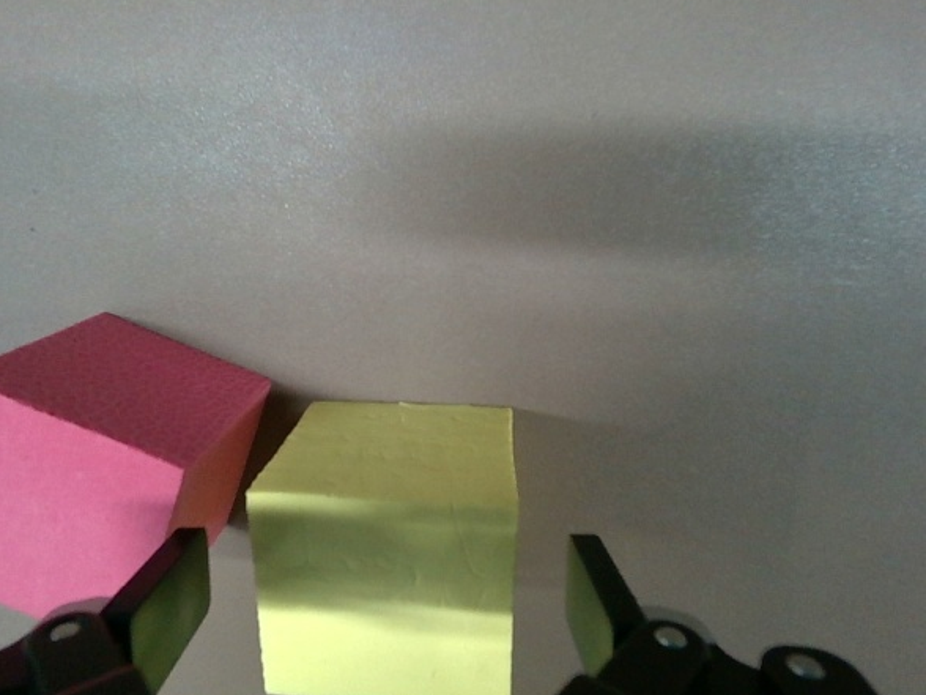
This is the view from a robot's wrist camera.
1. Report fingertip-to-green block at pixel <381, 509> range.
approx. 1.3 inches
